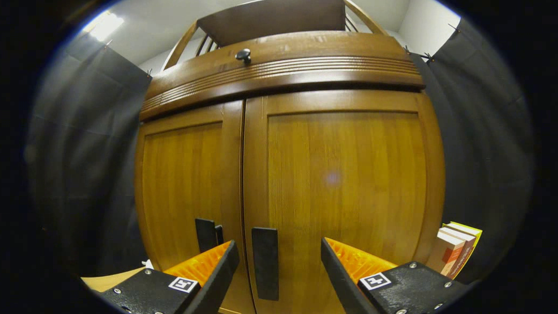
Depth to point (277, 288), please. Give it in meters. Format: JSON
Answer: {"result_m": 0.167}
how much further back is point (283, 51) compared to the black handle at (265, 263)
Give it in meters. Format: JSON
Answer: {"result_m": 0.067}
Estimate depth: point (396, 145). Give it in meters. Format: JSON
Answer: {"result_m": 0.182}
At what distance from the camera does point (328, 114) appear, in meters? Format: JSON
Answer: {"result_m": 0.213}
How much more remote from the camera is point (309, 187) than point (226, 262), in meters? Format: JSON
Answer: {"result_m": 0.099}
